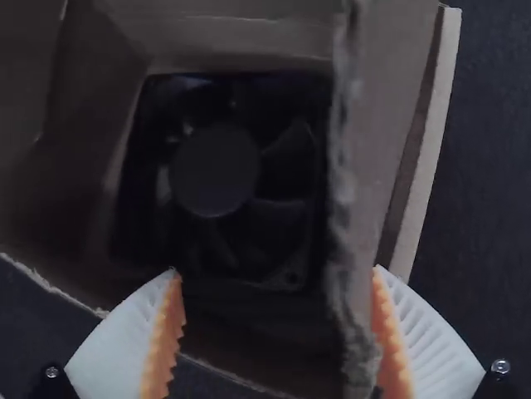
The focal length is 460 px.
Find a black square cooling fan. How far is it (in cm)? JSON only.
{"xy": [212, 182], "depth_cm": 19.9}
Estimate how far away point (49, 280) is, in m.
0.143
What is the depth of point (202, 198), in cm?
19.8
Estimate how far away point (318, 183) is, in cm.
20.3
